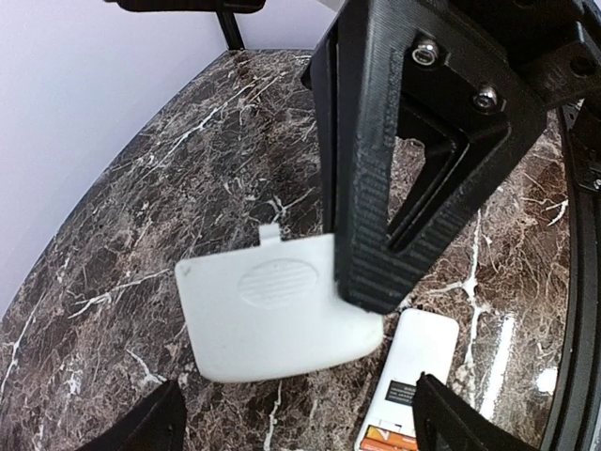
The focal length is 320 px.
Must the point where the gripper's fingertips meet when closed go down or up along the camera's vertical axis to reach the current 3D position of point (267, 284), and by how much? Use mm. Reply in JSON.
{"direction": "up", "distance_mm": 41}

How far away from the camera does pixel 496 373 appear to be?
221mm

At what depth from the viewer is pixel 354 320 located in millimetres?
75

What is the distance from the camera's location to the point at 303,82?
12.0 centimetres

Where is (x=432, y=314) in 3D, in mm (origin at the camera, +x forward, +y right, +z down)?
(252, 120, 75)

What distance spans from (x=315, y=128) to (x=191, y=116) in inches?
9.58

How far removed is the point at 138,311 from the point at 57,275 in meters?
0.190

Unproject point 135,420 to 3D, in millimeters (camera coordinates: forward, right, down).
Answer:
(65, -40, 49)

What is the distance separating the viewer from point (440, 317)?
24.8 centimetres

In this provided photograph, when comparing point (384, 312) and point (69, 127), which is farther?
point (69, 127)

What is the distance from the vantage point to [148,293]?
34.4cm

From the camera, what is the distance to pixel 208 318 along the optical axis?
73 millimetres

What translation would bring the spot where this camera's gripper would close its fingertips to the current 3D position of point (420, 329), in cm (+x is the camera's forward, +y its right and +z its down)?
(15.4, 10.4, 3.2)

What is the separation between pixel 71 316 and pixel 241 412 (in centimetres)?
27.0

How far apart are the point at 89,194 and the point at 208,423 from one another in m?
0.432

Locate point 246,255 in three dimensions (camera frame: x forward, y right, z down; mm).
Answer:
(74, -11, 7)

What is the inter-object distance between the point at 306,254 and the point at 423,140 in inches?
2.37

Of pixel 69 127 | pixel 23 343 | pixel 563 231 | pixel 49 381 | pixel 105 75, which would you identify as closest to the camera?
pixel 563 231

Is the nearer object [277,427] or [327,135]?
[327,135]

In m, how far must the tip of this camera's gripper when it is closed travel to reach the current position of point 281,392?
0.189

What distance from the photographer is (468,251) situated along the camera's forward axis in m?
0.293

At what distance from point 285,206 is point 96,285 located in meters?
0.272

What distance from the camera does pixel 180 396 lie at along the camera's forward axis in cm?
9.2

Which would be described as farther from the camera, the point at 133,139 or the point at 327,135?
the point at 133,139

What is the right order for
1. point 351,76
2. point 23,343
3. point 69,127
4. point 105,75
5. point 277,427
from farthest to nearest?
point 105,75, point 69,127, point 23,343, point 277,427, point 351,76

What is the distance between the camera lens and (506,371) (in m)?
0.219

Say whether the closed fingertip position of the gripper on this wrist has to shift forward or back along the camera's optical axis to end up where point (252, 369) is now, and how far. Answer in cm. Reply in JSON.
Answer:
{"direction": "back", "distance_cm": 1.9}
